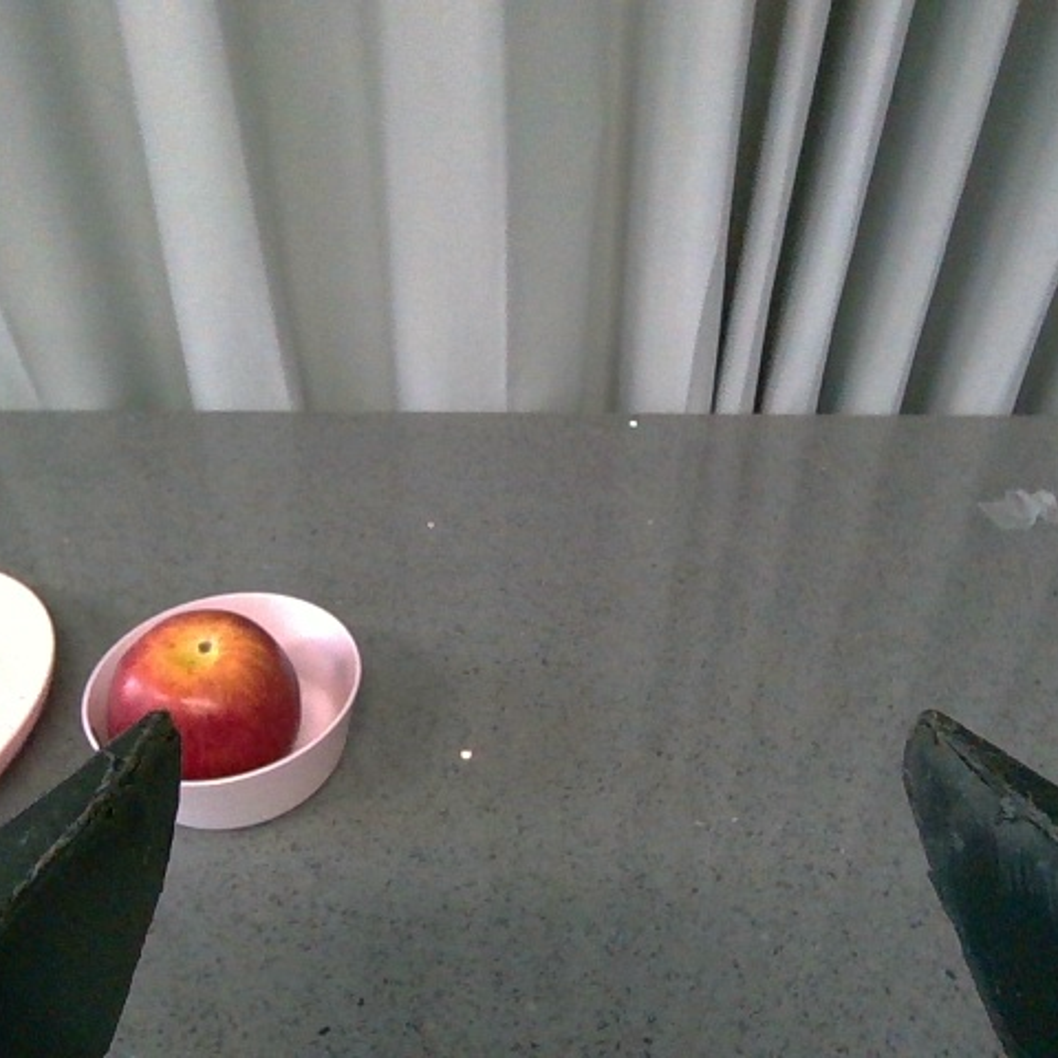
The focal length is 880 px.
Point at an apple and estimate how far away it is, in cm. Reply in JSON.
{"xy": [208, 666], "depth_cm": 35.6}
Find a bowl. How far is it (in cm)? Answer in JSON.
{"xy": [316, 640], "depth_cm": 42.1}
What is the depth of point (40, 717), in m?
0.427
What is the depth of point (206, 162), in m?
0.617
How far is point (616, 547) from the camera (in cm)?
55.2
